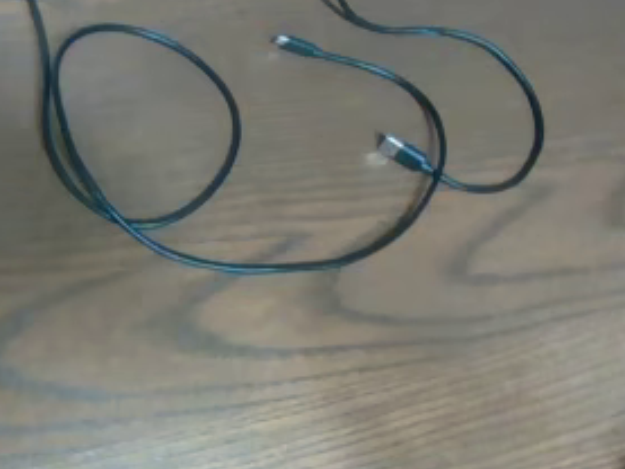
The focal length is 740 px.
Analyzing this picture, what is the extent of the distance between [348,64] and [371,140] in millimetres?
59

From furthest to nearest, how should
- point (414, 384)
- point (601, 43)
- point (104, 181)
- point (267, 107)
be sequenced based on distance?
point (601, 43) → point (267, 107) → point (414, 384) → point (104, 181)

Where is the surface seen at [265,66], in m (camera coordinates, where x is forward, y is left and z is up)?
(0.499, 0.034, 0.112)

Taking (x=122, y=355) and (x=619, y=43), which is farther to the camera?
(x=619, y=43)

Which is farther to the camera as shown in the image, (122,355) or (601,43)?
(601,43)

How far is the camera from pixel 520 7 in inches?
23.70

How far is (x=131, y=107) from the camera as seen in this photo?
0.45 m

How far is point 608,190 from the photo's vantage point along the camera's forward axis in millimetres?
570

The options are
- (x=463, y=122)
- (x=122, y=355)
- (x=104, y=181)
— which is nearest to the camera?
(x=122, y=355)

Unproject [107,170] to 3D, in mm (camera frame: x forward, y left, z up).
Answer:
(432, 124, 39)

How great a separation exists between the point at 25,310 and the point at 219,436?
0.13 m

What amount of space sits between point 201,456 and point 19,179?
0.19 metres

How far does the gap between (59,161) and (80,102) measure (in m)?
0.04

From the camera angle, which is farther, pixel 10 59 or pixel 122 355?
pixel 10 59

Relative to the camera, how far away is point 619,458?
495 millimetres

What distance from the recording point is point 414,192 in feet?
1.67

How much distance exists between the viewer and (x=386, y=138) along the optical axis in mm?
509

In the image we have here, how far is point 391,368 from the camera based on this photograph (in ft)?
1.50

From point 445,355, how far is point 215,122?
20.6 centimetres

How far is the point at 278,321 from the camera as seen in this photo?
441 mm

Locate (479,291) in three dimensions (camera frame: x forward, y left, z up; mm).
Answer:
(500, -105, -38)

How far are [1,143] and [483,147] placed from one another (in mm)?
326

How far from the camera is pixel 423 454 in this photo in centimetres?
44.6
